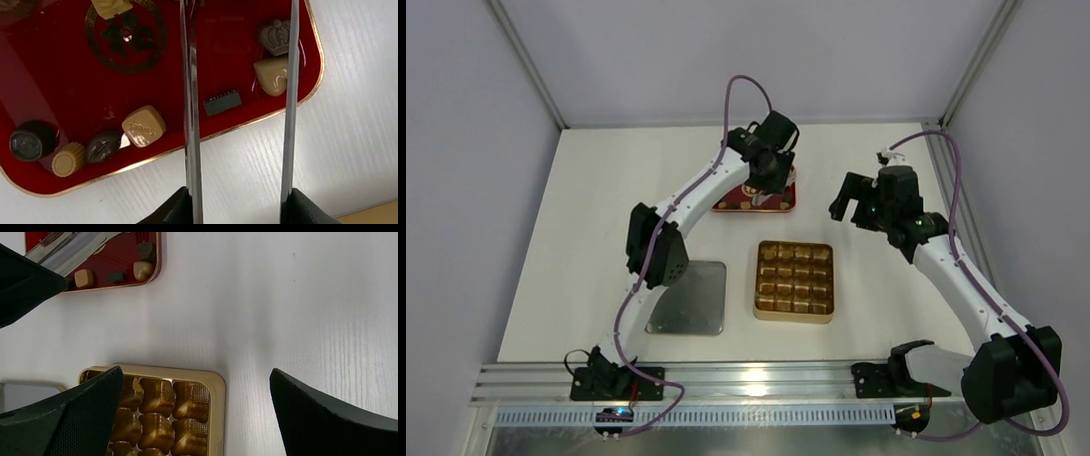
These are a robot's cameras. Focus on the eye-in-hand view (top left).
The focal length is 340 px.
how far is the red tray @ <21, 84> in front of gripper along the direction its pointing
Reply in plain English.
Still 4.3 inches.
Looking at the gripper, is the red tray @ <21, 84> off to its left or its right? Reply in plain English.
For the red tray @ <21, 84>, it's left.
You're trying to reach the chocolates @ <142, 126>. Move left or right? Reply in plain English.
left
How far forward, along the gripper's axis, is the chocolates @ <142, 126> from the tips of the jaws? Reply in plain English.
About 3.4 inches.
